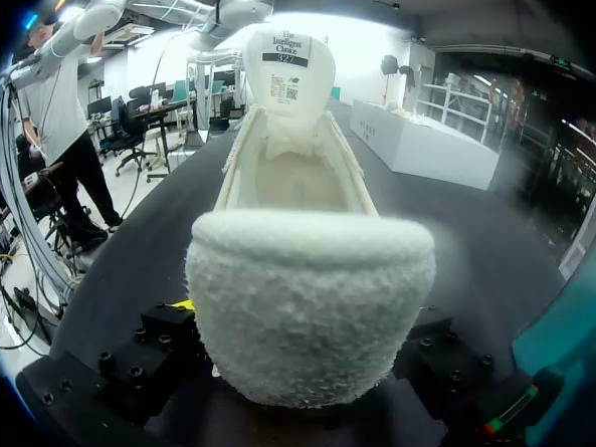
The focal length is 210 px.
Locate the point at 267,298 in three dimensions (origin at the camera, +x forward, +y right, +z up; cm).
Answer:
(4.3, -0.6, -1.6)

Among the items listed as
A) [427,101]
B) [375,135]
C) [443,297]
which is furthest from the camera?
[427,101]

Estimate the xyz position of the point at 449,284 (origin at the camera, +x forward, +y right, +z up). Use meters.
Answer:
(0.152, 0.139, -0.057)

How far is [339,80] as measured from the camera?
3504 mm

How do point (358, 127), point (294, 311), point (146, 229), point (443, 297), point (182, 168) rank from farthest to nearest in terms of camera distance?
point (358, 127) → point (182, 168) → point (146, 229) → point (443, 297) → point (294, 311)

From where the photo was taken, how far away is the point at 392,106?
532 millimetres

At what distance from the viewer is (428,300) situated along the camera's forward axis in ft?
0.462

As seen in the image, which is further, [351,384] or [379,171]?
[379,171]

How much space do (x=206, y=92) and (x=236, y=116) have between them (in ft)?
3.783

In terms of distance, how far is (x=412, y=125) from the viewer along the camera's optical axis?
0.295m

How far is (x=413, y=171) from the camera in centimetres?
34.8

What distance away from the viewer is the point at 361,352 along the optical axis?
4.6 centimetres

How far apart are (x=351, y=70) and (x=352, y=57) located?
305 millimetres

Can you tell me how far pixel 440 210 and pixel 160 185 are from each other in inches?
16.28

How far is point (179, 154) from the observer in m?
1.683

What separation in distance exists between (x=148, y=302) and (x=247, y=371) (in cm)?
12.2

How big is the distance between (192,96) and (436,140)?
7.522 ft

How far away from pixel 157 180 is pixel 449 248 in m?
2.469

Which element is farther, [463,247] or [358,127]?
[358,127]

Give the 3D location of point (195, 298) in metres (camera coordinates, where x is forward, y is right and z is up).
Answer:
(0.050, -0.028, -0.021)

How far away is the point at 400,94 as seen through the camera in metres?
3.621

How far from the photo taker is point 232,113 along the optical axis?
2.877 meters

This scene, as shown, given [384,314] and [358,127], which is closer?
[384,314]
